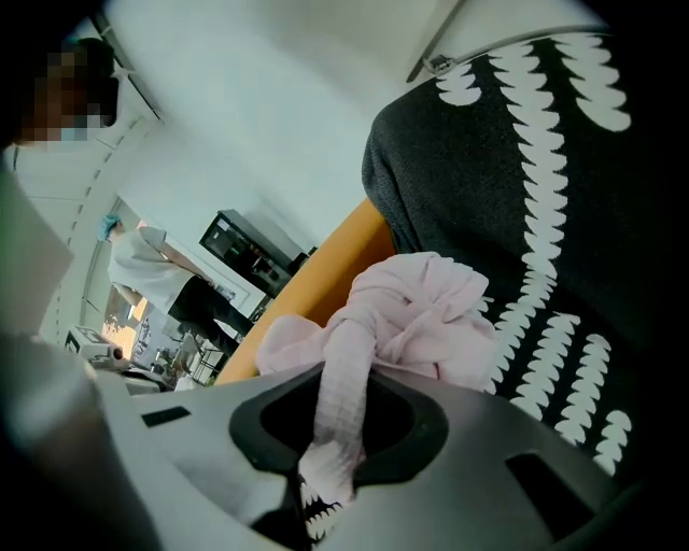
1. What is the distance between the camera and the point at (329, 259)?
1. 0.075 metres
2. 0.143 metres
3. 0.515 metres
4. 0.271 metres
4
2. How far is the point at (352, 353) from where the picture was taken?
1. 0.066 metres
2. 0.095 metres
3. 0.136 metres
2
3. Distance of the point at (337, 406) from the lens?
1. 0.080 metres
2. 0.044 metres
1
4. nearer the camera? the point at (195, 276) or the point at (373, 313)
1. the point at (373, 313)
2. the point at (195, 276)
1
5. If I'm looking through this camera, how far away is the point at (353, 370)?
1. 0.090 metres
2. 0.143 metres
1
6. Can you tell if the point at (319, 378) is more than 0.047 metres away from the camera?
1. Yes
2. No
1
